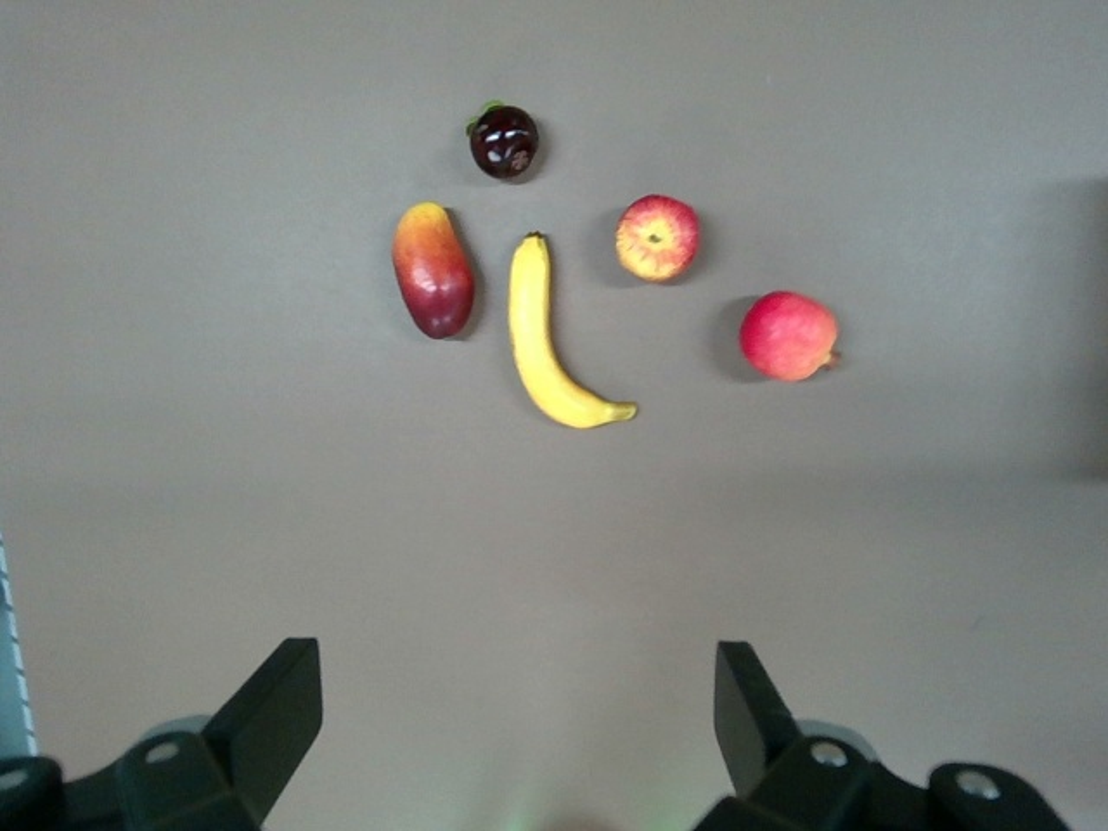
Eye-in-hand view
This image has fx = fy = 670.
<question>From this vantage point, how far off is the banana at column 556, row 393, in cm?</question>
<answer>61.7 cm, roughly.</answer>
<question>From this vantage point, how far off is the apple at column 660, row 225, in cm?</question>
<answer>55.2 cm, roughly.</answer>
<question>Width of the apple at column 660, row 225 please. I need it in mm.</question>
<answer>Somewhere near 69 mm.</answer>
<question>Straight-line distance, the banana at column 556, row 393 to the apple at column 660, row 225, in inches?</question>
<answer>I'd say 6.8 in.</answer>
